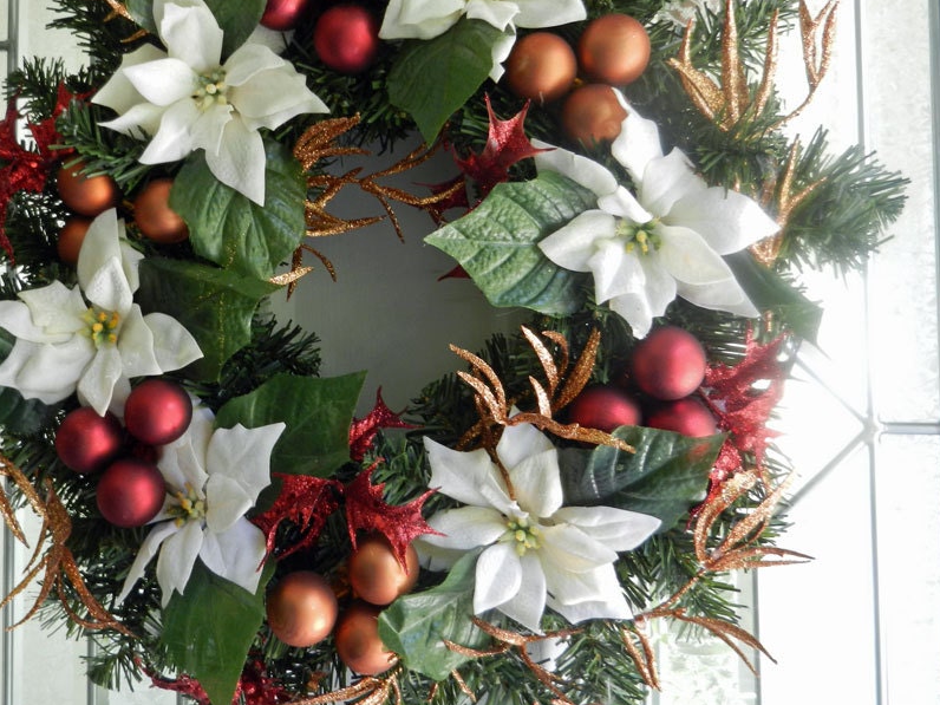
the matte red bauble seen at [668, 364] - width:
39 mm
the bronze ornament ball seen at [614, 49] grasp width:
39 mm
the copper ornament ball seen at [301, 609] measured width:
40 mm
